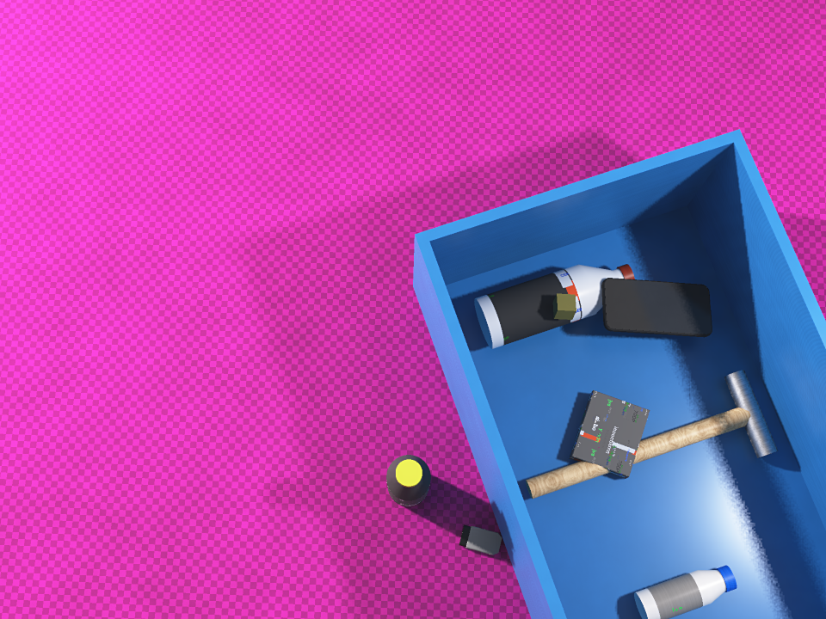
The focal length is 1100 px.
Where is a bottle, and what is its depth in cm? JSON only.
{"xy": [684, 593], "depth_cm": 131.7}
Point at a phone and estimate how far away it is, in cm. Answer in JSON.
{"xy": [656, 307], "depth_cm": 138.9}
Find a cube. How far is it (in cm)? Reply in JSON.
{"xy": [564, 306], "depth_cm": 135.1}
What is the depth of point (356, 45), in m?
1.54
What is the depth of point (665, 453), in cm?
140.1
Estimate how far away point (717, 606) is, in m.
1.35
